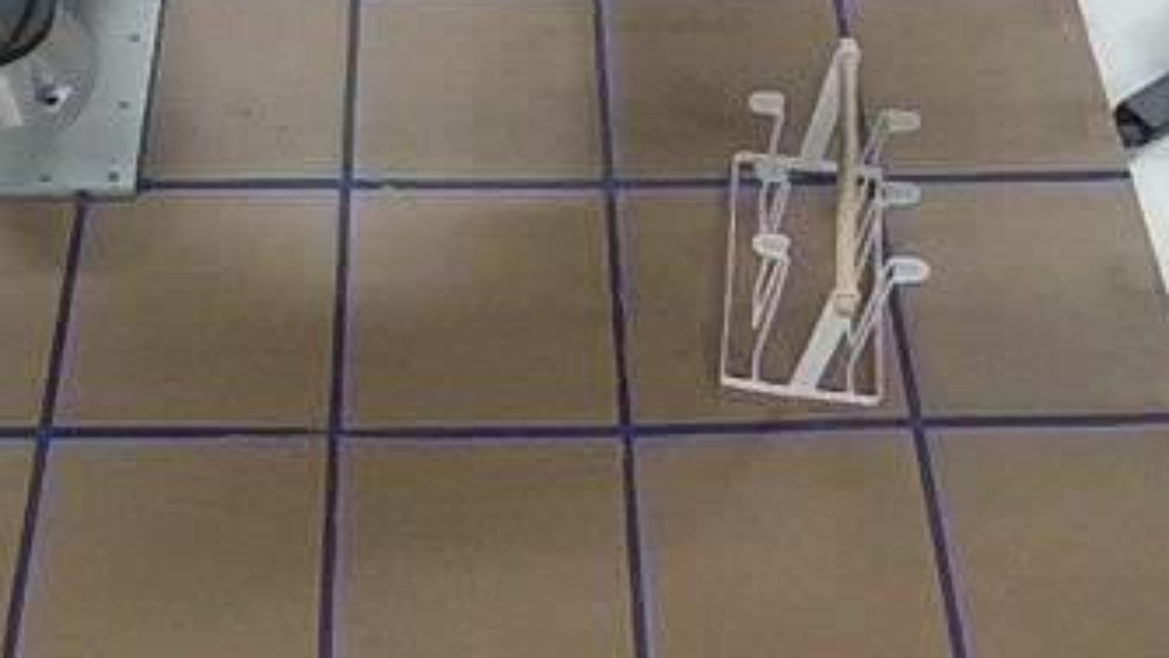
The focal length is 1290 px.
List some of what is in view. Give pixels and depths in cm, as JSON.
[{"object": "white wire cup rack", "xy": [803, 225], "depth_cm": 115.2}]
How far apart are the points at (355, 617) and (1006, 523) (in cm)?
51.7
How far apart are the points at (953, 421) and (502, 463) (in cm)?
37.2
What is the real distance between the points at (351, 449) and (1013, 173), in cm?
64.9
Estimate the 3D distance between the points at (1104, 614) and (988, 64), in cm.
52.2
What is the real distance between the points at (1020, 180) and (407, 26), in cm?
59.1
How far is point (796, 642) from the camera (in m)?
0.976
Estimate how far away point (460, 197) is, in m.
1.173
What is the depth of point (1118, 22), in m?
1.363
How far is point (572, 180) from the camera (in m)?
1.184
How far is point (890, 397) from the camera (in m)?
1.073
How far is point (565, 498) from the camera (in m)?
1.034
